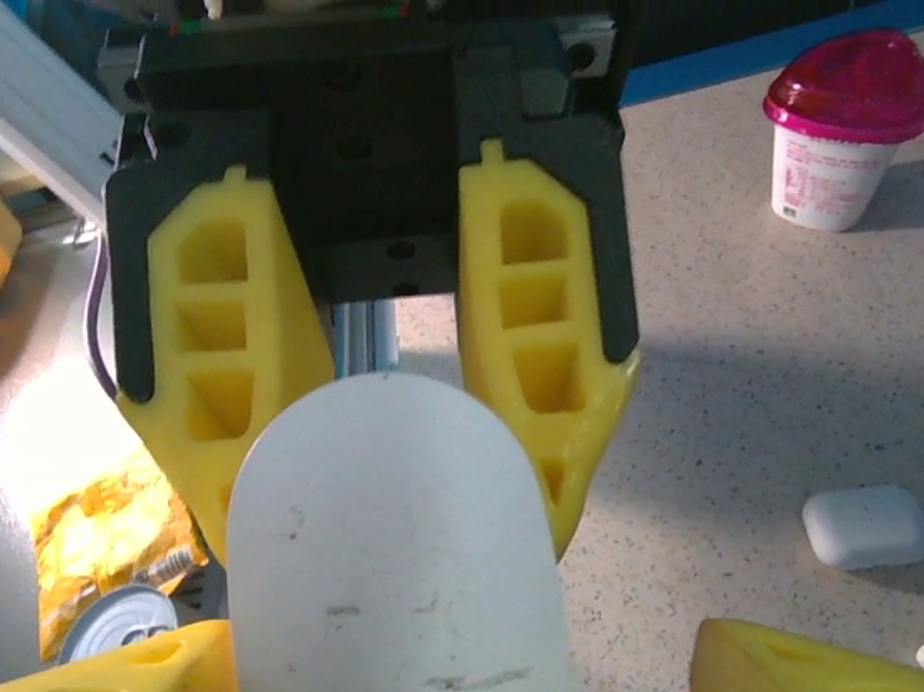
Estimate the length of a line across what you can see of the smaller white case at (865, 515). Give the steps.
Actual size: about 4.3 cm
Opposite edges: (863, 487), (871, 566)
Apparent size = sqrt((871 - 863)^2 + (566 - 487)^2) = 79 px
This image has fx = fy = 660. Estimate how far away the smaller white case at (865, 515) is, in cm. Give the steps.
Distance = focal length * actual size / apparent size = 660 * 4.3 / 79 = 35.9 cm
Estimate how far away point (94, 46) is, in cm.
59.4
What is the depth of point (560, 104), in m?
0.107
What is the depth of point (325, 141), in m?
0.121
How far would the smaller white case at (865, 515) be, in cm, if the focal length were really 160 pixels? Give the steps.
Distance = focal length * actual size / apparent size = 160 * 4.3 / 79 = 8.7 cm
